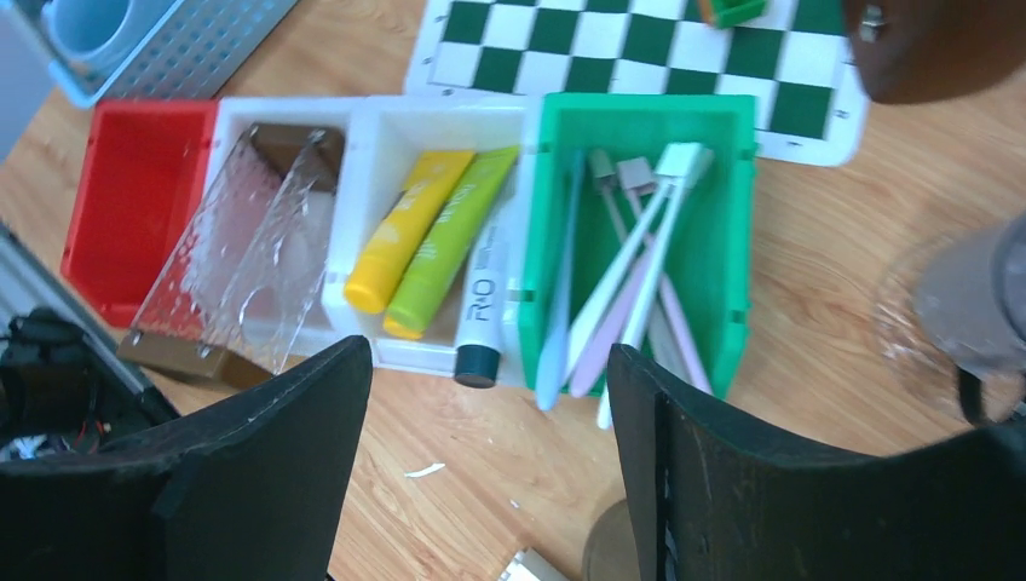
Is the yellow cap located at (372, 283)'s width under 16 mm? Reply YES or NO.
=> NO
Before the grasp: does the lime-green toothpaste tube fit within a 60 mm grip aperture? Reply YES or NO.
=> YES
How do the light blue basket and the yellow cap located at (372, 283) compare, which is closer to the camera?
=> The yellow cap
